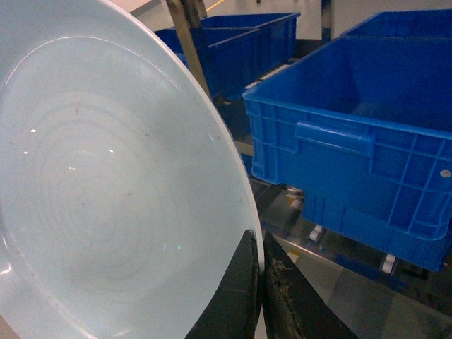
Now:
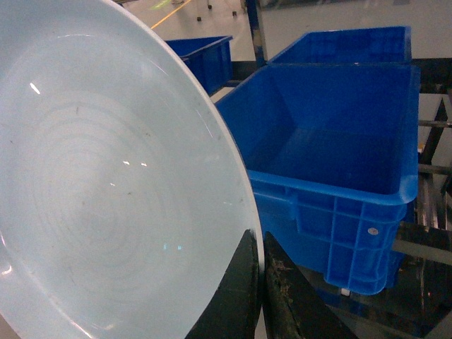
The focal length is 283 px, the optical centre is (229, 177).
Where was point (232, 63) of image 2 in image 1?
[296, 41]
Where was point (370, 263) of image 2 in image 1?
[435, 208]
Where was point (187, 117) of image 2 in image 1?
moved
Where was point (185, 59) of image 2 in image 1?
[254, 30]
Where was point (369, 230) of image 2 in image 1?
[442, 172]
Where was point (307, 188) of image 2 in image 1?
[388, 126]
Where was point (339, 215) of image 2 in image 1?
[414, 155]
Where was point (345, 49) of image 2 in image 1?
[419, 30]
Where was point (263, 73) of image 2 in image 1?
[335, 44]
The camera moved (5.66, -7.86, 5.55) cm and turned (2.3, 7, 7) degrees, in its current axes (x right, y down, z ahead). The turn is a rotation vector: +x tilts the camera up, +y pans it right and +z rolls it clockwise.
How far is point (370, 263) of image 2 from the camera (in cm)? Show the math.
Same point in image 1: (435, 208)
Lens distortion: small
Without the rotation = (435, 208) rotated by (-2.3, -7, -7) degrees = (389, 195)
Shift in y = 195 - 263 = -68 px
Pixels from centre = 195 - 177 = 18 px
Depth = (focal length * move down - pixels from centre * move ahead) / shift = (283 * (-7.86) - 18 * 5.55) / (-68) = (-2224.38 - 99.9) / (-68) = -2324.28 / (-68) = 34.2 cm
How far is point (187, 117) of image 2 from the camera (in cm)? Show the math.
Same point in image 1: it moved, so can't triangulate
Depth ≈ 9.3 cm
